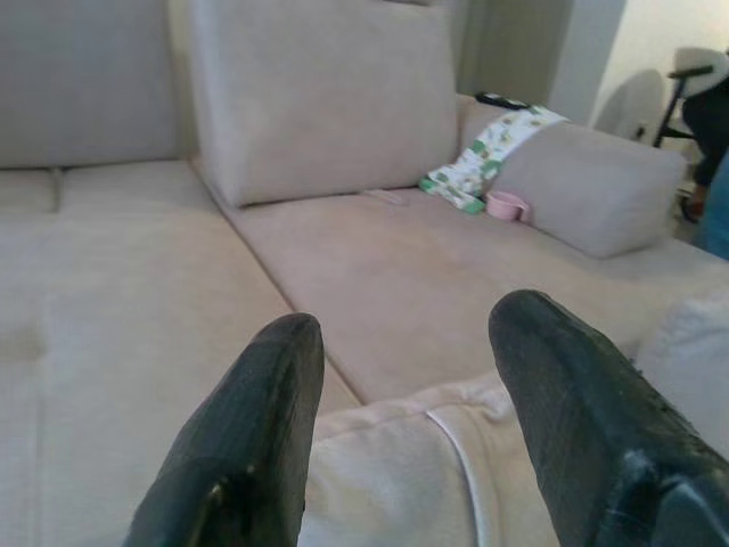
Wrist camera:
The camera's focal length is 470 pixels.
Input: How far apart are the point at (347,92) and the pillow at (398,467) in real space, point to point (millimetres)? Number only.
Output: 839
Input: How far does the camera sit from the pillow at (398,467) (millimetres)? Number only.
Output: 251
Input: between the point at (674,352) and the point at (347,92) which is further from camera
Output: point at (347,92)
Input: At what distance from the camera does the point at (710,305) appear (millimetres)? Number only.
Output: 475
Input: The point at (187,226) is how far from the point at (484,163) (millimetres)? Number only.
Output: 640
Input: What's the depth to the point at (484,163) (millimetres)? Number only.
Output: 1036
